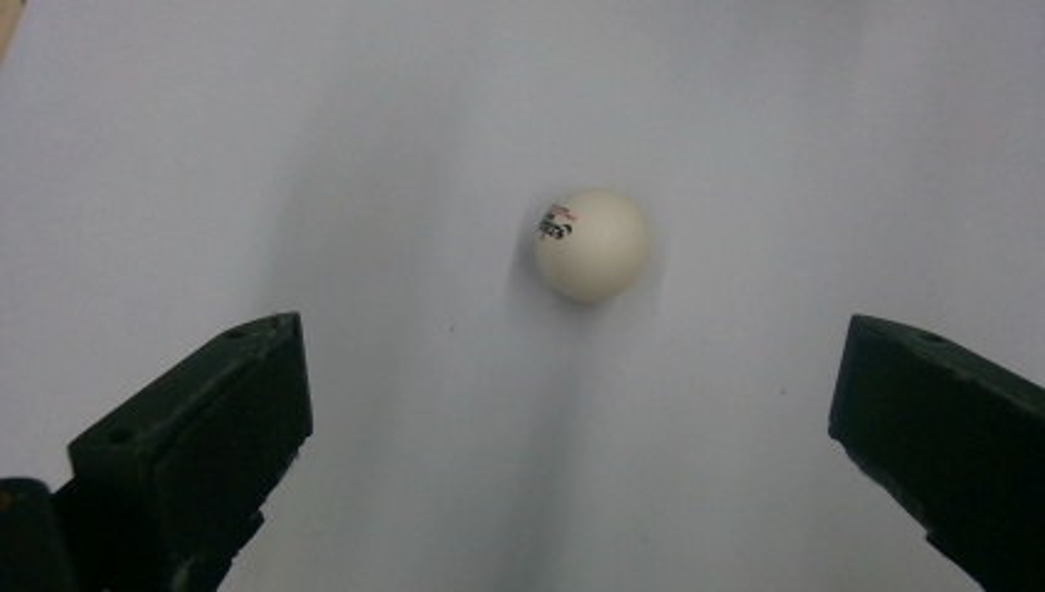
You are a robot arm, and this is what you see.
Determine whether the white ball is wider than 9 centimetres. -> no
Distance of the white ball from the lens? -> around 17.6 centimetres
